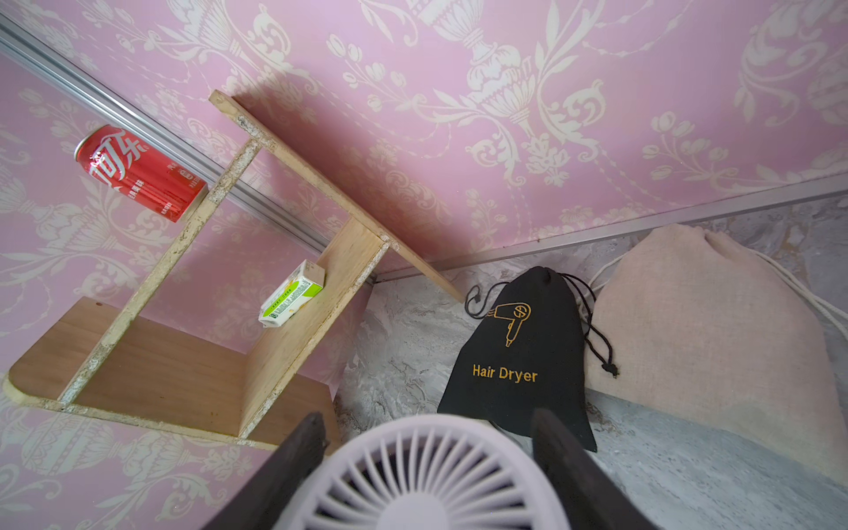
The axial distance from the jaws to the larger beige bag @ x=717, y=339 is 15.2cm.
The larger beige bag is positioned to the gripper's right.
The distance from the fingertips to the round fan grille is 2.3cm.
